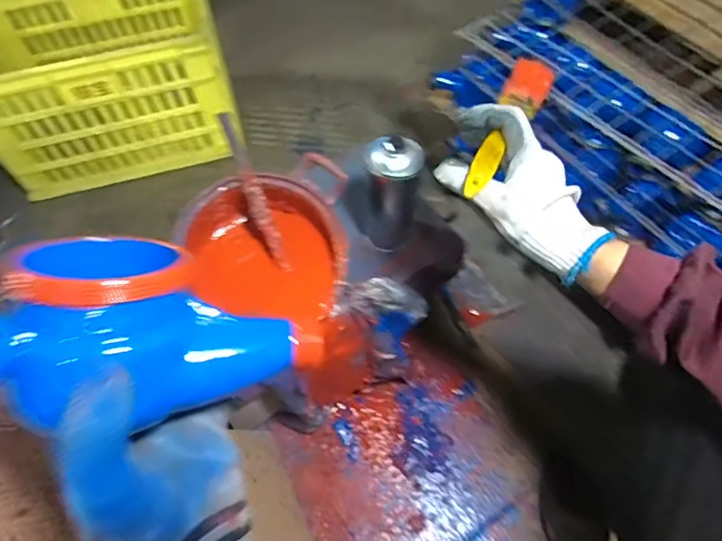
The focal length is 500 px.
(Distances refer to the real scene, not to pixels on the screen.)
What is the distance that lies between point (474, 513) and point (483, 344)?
27.8 centimetres

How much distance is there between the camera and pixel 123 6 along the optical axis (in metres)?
1.158

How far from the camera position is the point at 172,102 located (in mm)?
1040

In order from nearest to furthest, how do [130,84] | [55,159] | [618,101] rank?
[618,101], [130,84], [55,159]

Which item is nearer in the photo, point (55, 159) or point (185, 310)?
point (185, 310)

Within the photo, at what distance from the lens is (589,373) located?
3.032 feet

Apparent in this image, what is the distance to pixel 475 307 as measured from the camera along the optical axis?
3.085ft

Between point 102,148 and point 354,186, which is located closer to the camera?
point 354,186

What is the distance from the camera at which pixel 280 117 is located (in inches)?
50.52

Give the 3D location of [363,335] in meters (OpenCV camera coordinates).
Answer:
(0.003, 0.087, 0.668)

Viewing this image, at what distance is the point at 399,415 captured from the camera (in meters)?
0.825

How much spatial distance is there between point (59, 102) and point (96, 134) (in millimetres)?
102

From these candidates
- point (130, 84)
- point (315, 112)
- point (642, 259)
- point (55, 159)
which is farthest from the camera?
point (315, 112)

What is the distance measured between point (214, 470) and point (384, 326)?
432mm

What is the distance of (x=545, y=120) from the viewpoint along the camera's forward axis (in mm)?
782

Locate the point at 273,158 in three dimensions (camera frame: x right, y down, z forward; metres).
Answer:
(-0.210, -0.268, 1.178)

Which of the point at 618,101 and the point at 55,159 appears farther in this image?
the point at 55,159

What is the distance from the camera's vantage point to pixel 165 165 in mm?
1176

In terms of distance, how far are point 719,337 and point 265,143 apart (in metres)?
1.065

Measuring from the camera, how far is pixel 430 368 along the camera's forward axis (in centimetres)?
85.9

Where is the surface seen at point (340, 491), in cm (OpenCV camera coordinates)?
(-3.1, 33.9, 77.1)

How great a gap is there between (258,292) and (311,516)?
363mm

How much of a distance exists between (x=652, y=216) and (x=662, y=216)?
1.6 cm
